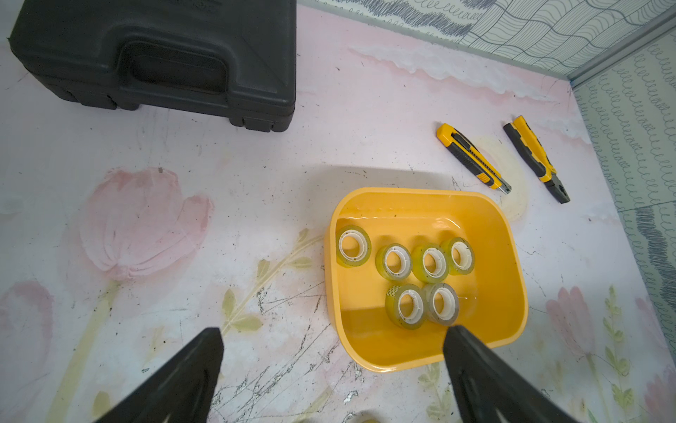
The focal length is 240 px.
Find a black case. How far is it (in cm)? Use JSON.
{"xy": [202, 56], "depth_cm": 24.1}
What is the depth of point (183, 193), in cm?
25.4
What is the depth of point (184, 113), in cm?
27.6
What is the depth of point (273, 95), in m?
0.25
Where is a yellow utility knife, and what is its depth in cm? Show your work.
Location: (454, 140)
Endpoints: (440, 126), (507, 193)
Size in the image = sqrt((507 - 440)**2 + (193 - 126)**2) = 95 px
Actual size ~ 15.7 cm
Distance = focal length * actual size / size in the image = 240 * 15.7 / 95 = 39.7 cm
